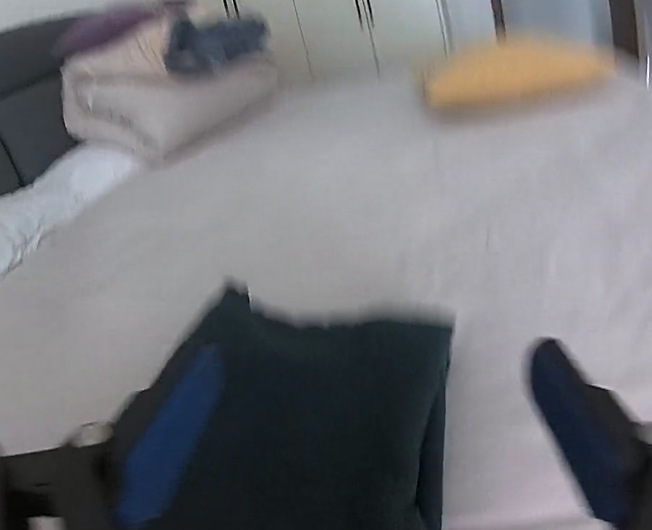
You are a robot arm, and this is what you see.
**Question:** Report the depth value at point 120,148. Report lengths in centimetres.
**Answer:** 132.4cm

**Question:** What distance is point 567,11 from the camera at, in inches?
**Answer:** 107.4in

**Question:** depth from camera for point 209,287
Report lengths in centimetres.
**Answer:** 55.3cm

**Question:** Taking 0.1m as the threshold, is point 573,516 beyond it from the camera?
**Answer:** Yes

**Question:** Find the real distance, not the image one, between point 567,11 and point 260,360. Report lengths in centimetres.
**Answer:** 371.4cm

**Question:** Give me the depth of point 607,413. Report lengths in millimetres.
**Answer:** 79mm

